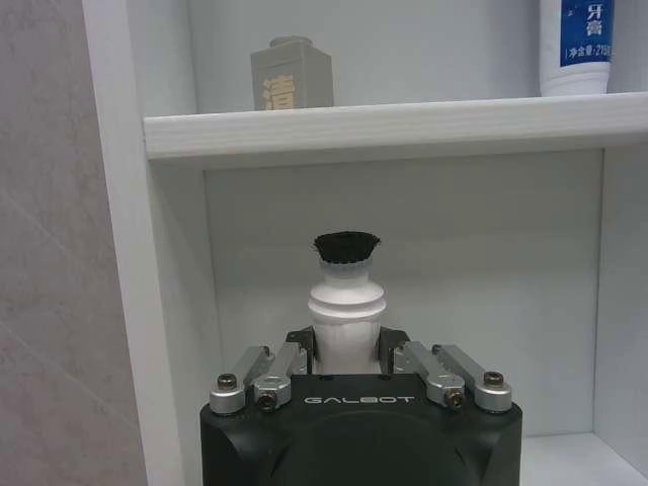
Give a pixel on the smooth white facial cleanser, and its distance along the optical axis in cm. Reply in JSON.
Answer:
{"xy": [345, 315], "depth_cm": 19.4}

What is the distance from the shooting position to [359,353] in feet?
0.657

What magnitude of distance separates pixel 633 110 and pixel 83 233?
31.4 centimetres

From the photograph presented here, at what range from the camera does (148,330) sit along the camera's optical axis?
0.170 metres

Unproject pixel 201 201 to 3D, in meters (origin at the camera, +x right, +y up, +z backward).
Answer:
(-0.077, 0.030, -0.249)

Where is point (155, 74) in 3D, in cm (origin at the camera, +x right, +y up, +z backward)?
(-7.8, 8.0, -18.1)

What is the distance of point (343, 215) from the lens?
266 mm

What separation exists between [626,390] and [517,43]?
0.236 meters

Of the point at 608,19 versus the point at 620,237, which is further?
the point at 620,237

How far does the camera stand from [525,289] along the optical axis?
277 mm

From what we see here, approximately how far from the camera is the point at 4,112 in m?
0.252

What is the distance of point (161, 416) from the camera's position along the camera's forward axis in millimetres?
176

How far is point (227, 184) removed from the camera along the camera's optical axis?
26.0cm

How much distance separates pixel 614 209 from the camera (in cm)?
25.9

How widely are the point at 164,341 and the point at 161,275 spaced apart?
29 millimetres

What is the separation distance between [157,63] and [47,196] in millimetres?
140
